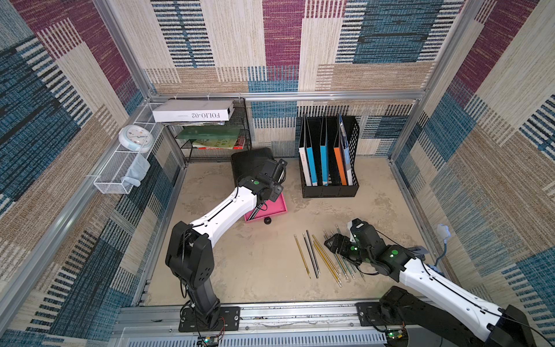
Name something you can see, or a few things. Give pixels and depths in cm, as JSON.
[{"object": "black drawer cabinet", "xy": [243, 168], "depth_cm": 97.5}, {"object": "green book", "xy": [227, 131], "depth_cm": 104.5}, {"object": "orange folder", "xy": [337, 150], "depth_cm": 87.2}, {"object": "teal folder", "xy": [324, 148], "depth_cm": 85.3}, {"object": "black mesh file holder", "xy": [351, 123], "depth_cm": 105.2}, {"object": "black mesh wire shelf", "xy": [196, 141], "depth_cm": 101.6}]
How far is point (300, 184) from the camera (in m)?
1.122
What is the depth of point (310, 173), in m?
0.957
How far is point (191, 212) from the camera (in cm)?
102.5
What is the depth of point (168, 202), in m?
1.118
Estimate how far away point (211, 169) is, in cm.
119.0
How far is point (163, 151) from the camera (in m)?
1.090
